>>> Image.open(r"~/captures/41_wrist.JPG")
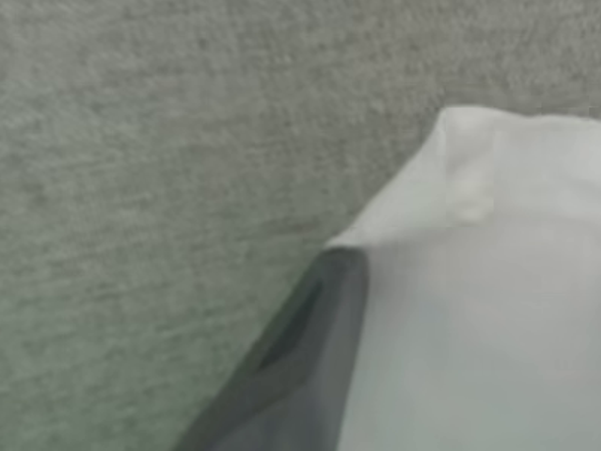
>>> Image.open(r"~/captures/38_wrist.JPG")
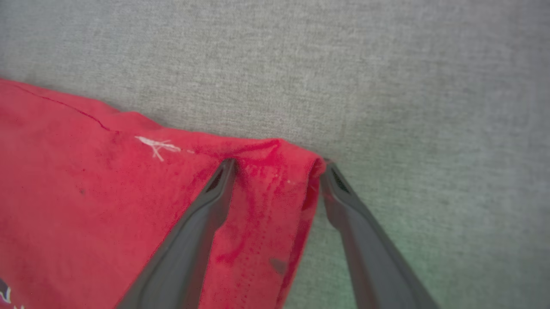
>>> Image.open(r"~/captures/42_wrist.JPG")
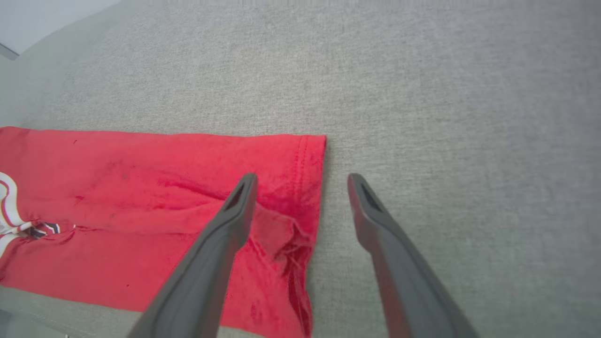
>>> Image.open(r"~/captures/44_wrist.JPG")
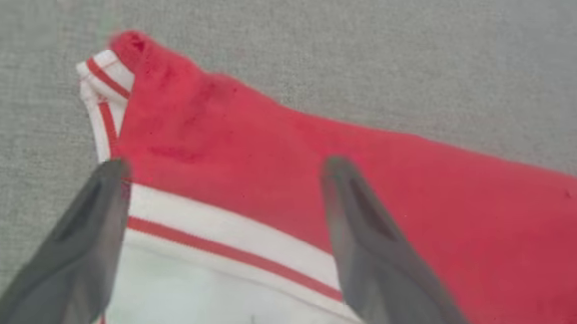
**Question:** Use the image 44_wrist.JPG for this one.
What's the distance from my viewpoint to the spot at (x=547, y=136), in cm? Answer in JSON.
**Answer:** {"answer_cm": 27.3}

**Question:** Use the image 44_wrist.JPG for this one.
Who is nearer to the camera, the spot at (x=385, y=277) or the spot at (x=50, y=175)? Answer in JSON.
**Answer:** {"answer": "spot at (x=385, y=277)"}

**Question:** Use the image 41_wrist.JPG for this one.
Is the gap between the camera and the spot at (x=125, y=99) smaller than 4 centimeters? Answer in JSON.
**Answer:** {"answer": false}

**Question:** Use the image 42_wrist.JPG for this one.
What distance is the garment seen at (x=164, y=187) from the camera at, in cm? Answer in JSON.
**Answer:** {"answer_cm": 17.4}

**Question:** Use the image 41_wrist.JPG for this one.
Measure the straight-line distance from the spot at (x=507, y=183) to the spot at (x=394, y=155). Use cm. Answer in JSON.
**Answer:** {"answer_cm": 1.7}

